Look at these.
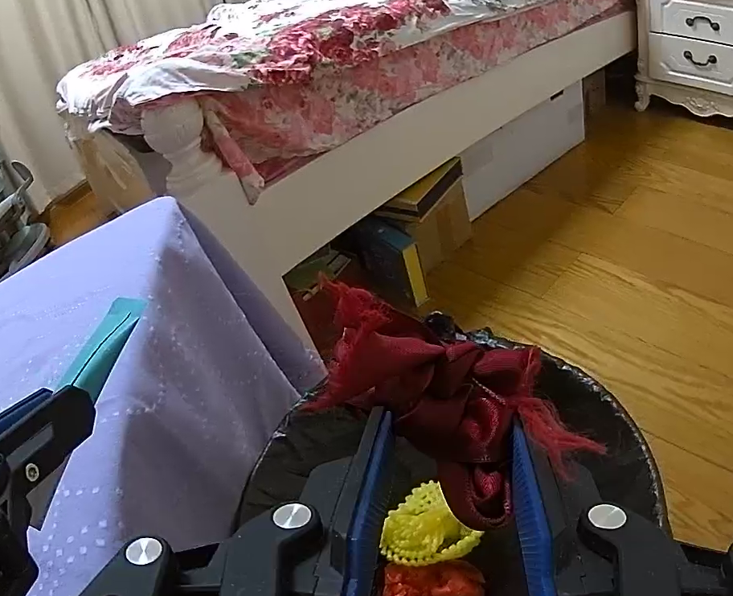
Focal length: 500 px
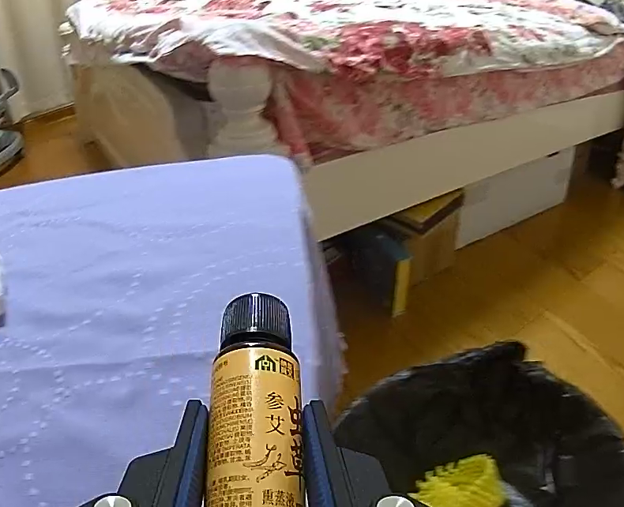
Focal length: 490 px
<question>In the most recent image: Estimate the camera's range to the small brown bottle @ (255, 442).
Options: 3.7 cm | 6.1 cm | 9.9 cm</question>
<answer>9.9 cm</answer>
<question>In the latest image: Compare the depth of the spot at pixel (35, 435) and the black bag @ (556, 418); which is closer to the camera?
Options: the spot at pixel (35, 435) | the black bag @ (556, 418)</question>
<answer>the spot at pixel (35, 435)</answer>
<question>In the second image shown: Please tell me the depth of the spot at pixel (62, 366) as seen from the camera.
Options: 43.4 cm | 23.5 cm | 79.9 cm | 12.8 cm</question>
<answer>23.5 cm</answer>
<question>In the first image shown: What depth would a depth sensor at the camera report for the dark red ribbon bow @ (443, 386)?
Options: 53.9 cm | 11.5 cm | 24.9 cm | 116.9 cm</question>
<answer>11.5 cm</answer>
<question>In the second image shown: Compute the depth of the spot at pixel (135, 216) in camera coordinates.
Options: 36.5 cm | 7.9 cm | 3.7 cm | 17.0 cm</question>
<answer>36.5 cm</answer>
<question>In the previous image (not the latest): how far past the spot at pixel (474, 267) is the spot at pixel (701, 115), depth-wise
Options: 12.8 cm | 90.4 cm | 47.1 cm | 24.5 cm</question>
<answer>24.5 cm</answer>
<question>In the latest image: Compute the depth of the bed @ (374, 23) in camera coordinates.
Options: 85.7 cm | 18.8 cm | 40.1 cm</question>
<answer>85.7 cm</answer>
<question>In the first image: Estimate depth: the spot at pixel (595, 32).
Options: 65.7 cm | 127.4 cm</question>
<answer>127.4 cm</answer>
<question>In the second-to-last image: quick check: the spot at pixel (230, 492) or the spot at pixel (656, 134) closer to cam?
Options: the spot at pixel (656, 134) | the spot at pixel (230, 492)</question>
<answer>the spot at pixel (230, 492)</answer>
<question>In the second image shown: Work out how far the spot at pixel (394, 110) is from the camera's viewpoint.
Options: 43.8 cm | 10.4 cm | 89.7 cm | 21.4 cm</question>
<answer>89.7 cm</answer>
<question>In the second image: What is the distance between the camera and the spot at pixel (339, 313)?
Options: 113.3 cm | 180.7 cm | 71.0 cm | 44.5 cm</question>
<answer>113.3 cm</answer>
